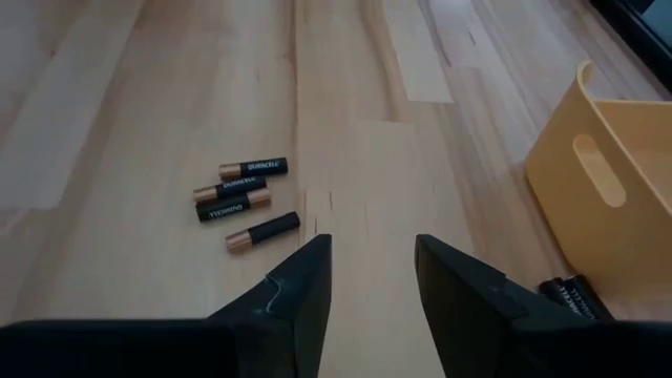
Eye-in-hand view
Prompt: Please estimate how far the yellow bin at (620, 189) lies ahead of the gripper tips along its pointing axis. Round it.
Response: 8 cm.

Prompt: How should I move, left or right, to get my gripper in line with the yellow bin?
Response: Right.

